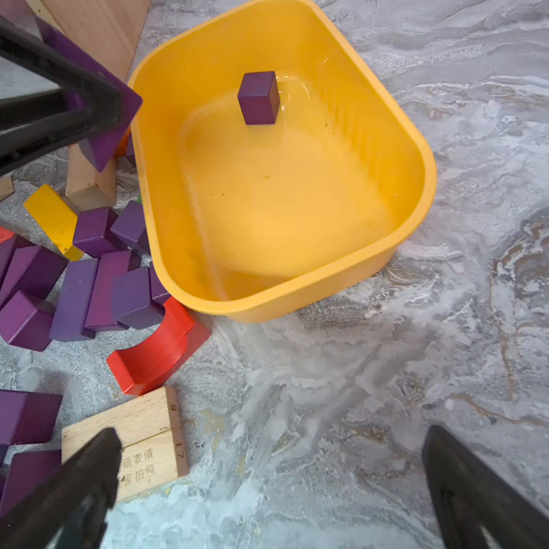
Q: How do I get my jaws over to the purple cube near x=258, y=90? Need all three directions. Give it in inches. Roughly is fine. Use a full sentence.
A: Reaching the purple cube near x=258, y=90 means the fingers travel 0 inches left, 4 inches up and 9 inches forward.
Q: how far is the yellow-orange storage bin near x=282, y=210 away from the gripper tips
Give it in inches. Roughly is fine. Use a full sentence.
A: The straight-line distance between the gripper tips and the yellow-orange storage bin near x=282, y=210 is 7 inches.
